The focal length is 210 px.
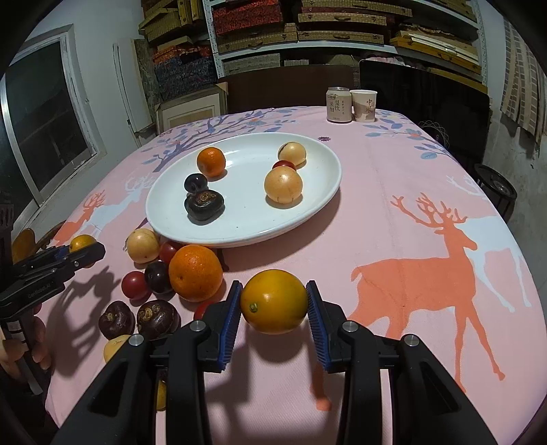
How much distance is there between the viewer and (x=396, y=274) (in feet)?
0.529

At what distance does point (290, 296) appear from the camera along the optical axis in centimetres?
10.3

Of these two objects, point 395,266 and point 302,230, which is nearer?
point 395,266

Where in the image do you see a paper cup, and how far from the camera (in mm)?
(367,105), 414 mm

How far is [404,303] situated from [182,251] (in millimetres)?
185

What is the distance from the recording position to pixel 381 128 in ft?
1.340

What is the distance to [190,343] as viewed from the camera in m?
0.066

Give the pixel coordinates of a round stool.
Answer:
[496, 185]

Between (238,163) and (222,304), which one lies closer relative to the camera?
(222,304)

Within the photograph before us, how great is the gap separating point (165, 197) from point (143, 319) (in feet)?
0.591

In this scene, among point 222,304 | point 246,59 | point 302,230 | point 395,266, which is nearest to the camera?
point 222,304

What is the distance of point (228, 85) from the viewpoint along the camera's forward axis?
3.770 ft

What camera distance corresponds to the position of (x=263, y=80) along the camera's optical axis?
1.101 metres

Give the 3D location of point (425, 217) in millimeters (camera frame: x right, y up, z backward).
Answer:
(177, 19, -200)

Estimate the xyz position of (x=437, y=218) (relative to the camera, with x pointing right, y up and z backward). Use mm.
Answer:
(192, 17, -195)

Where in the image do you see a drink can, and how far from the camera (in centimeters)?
[338,104], 42.4 centimeters

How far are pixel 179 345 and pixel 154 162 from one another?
0.493 meters

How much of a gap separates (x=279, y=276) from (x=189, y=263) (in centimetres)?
7.8

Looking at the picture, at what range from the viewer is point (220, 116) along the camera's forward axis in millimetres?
638

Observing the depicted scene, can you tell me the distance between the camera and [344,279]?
0.168 metres
